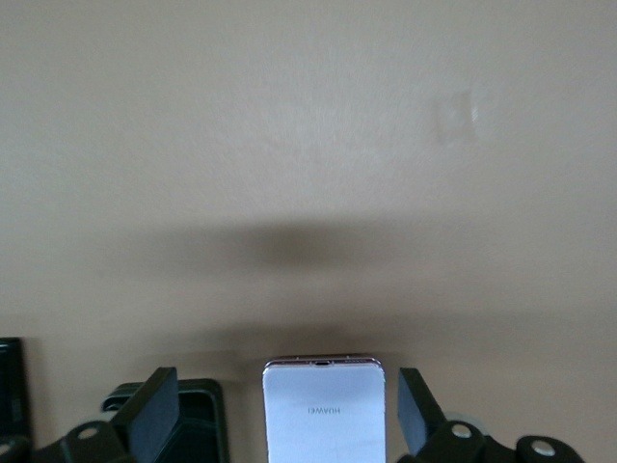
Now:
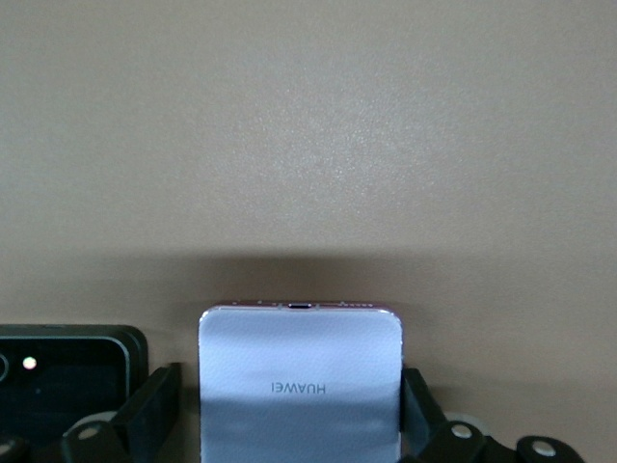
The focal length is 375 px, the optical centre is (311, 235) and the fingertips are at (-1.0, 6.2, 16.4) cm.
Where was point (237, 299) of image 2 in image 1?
[283, 355]
